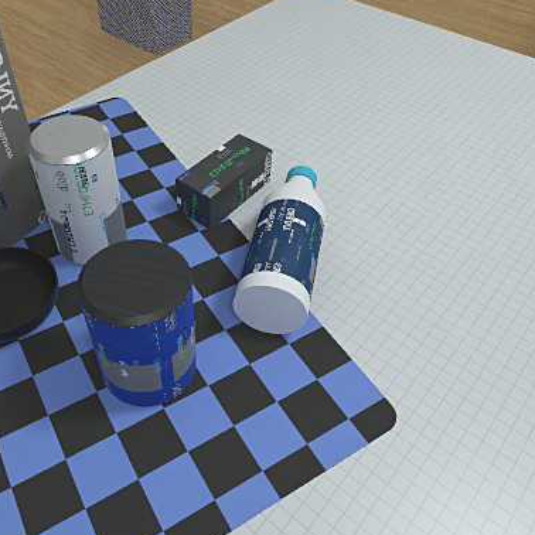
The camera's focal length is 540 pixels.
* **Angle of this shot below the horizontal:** 48 degrees
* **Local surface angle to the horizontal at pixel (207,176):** 0 degrees
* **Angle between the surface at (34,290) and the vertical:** 90 degrees
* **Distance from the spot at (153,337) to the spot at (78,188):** 157 mm
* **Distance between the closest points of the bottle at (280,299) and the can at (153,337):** 40 mm
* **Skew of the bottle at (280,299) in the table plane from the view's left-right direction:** 79 degrees
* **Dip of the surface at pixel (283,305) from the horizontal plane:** 90 degrees
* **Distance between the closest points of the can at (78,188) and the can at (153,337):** 83 mm
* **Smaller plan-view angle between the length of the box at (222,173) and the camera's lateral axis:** 54 degrees
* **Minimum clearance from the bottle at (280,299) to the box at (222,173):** 28 mm
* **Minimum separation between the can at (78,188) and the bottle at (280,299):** 120 mm
